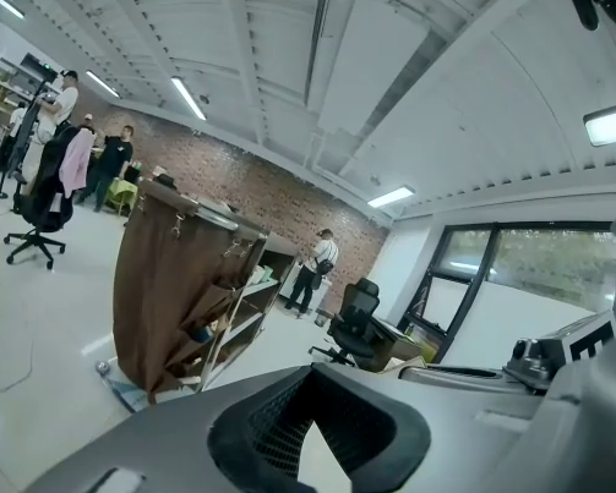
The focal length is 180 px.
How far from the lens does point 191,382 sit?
49.5cm

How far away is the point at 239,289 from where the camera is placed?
627mm

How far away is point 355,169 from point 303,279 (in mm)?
2166

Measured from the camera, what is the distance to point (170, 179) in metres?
3.070

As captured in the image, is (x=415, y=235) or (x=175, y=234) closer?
(x=175, y=234)

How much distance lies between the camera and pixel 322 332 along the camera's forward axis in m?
2.821

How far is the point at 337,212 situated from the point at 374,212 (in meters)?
0.828

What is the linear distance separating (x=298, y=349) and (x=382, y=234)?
3.108m

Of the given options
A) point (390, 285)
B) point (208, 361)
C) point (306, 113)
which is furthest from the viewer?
point (390, 285)

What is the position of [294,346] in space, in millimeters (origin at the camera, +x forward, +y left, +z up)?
(1961, 153, -1171)

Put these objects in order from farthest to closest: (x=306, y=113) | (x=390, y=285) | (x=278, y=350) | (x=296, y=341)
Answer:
(x=390, y=285) > (x=306, y=113) > (x=296, y=341) > (x=278, y=350)

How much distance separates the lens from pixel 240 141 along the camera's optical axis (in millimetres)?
3686

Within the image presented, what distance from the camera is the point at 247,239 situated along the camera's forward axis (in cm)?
55.1

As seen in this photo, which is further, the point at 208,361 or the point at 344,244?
the point at 344,244

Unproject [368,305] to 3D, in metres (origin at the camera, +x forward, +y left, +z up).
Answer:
(2.226, -0.772, -0.744)

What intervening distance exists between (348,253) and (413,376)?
3.857 metres

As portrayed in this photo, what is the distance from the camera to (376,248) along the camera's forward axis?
3990mm

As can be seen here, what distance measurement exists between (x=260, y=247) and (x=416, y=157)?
245.0 cm

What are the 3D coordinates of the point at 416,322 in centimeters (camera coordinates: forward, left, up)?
(249.8, -170.7, -115.3)

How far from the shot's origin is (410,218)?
140.71 inches

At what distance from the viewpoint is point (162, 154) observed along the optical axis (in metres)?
3.479

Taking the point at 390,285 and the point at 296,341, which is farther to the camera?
the point at 390,285

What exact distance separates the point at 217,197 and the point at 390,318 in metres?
4.054
